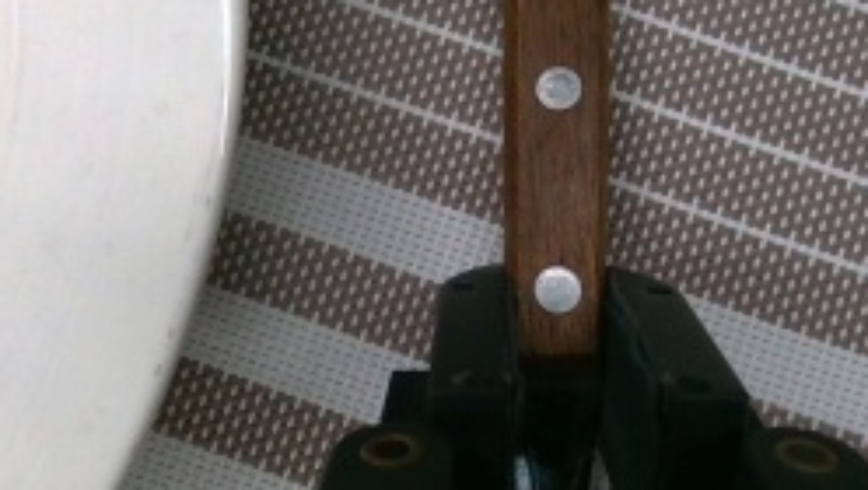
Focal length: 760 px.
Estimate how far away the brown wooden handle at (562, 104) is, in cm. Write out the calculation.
Real size ≈ 1.1 cm
Edges: (505, 104), (607, 104)
Size in the image = 607 − 505 = 102 px
Depth = focal length × real size ÷ size in the image = 760 × 1.1 ÷ 102 = 8.2 cm
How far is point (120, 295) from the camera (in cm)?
8.2
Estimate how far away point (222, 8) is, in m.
0.080
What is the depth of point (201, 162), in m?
0.080
